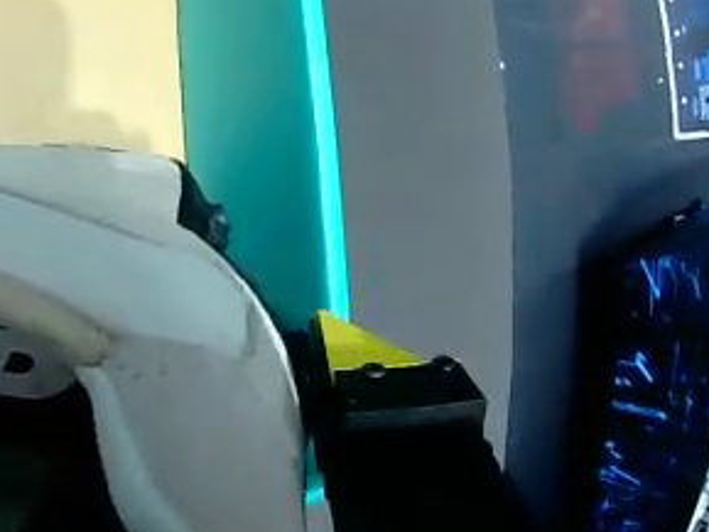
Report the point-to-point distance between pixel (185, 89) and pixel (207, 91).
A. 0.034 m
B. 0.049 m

A. 0.034 m

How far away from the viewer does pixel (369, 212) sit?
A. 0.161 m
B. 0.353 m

B. 0.353 m

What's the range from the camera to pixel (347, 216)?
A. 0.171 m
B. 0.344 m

B. 0.344 m

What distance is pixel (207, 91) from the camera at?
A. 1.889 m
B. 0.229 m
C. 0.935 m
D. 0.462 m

B. 0.229 m

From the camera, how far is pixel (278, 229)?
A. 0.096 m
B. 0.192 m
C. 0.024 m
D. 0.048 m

B. 0.192 m

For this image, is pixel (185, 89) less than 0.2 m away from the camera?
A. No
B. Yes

A. No

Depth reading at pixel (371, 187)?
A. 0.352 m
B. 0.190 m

A. 0.352 m

